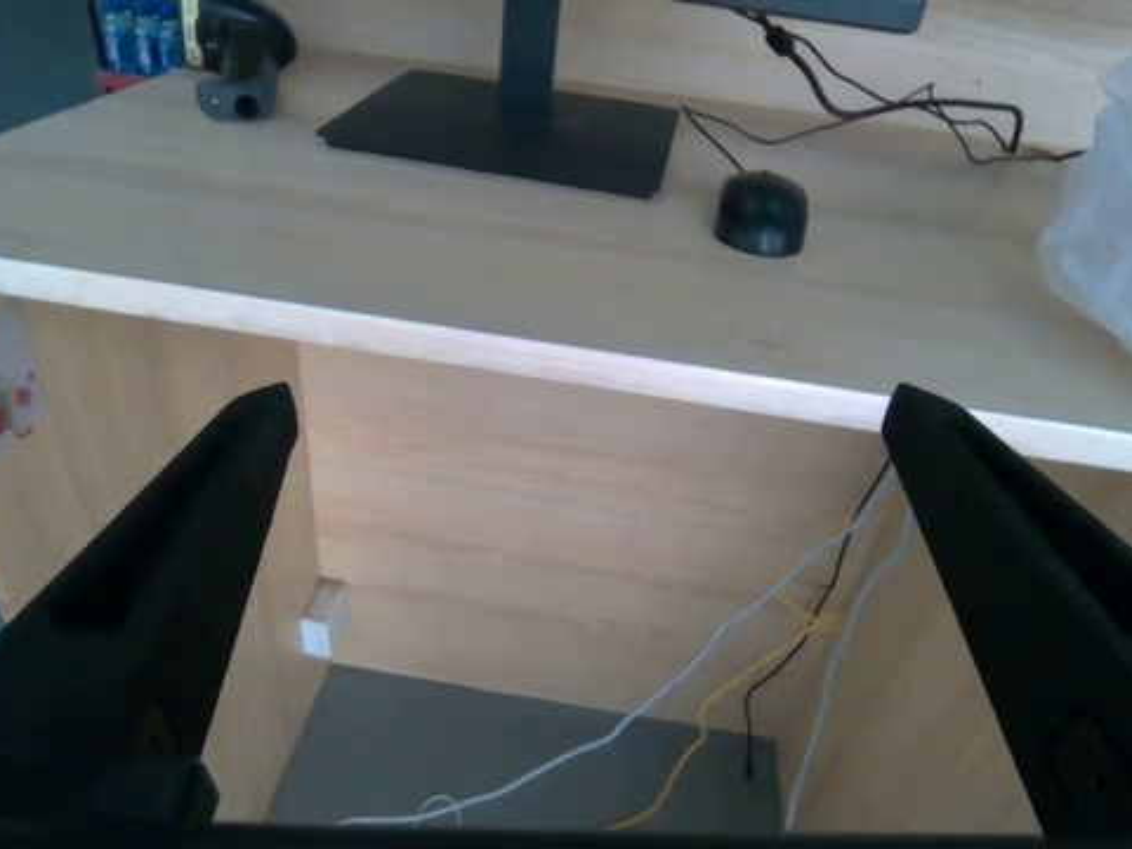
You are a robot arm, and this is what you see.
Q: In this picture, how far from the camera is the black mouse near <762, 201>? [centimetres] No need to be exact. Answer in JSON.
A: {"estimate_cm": 42}
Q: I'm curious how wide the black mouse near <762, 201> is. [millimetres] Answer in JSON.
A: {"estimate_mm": 48}
